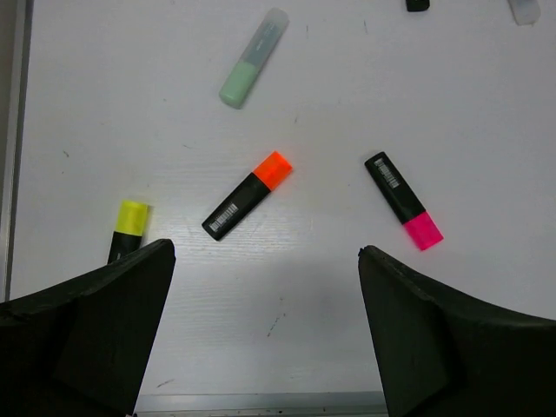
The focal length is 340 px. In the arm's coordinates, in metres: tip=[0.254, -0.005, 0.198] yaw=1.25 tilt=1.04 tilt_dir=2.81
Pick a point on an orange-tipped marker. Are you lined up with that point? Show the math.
Orange-tipped marker: at (274, 168)
Going straight down, the gripper lands at: (271, 258)
Error right in the picture ~ 0.003 m
Error up in the picture ~ 0.086 m
Picture right, in the arm's axes = (cos(yaw), sin(yaw)) = (cos(1.25), sin(1.25)) = (0.315, 0.949)
Picture up, in the arm's axes = (-sin(yaw), cos(yaw)) = (-0.949, 0.315)
Move = error right * picture right + error up * picture up = 0.003 * (0.315, 0.949) + 0.086 * (-0.949, 0.315) = (-0.081, 0.030) m
Target = tip + move = (0.254, -0.005) + (-0.081, 0.030) = (0.173, 0.025) m
Distance to move = sqrt((-0.081)**2 + 0.030**2) = 0.086 m
Lined up (within 0.02 m)? 0.086 >= 0.02, so no
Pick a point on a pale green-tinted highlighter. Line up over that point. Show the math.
Pale green-tinted highlighter: at (241, 77)
Going straight down, the gripper lands at: (271, 258)
Error right in the picture ~ -0.032 m
Error up in the picture ~ 0.184 m
Picture right, in the arm's axes = (cos(yaw), sin(yaw)) = (cos(1.25), sin(1.25)) = (0.315, 0.949)
Picture up, in the arm's axes = (-sin(yaw), cos(yaw)) = (-0.949, 0.315)
Move = error right * picture right + error up * picture up = -0.032 * (0.315, 0.949) + 0.184 * (-0.949, 0.315) = (-0.185, 0.028) m
Target = tip + move = (0.254, -0.005) + (-0.185, 0.028) = (0.069, 0.023) m
Distance to move = sqrt((-0.185)**2 + 0.028**2) = 0.187 m
Lined up before the move (within 0.02 m)? 0.187 >= 0.02, so no
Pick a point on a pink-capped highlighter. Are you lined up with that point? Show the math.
Pink-capped highlighter: at (410, 212)
Going straight down, the gripper lands at: (271, 258)
Error right in the picture ~ 0.134 m
Error up in the picture ~ 0.044 m
Picture right, in the arm's axes = (cos(yaw), sin(yaw)) = (cos(1.25), sin(1.25)) = (0.315, 0.949)
Picture up, in the arm's axes = (-sin(yaw), cos(yaw)) = (-0.949, 0.315)
Move = error right * picture right + error up * picture up = 0.134 * (0.315, 0.949) + 0.044 * (-0.949, 0.315) = (0.000, 0.141) m
Target = tip + move = (0.254, -0.005) + (0.000, 0.141) = (0.254, 0.136) m
Distance to move = sqrt(0.000**2 + 0.141**2) = 0.141 m
Lined up (within 0.02 m)? 0.141 >= 0.02, so no
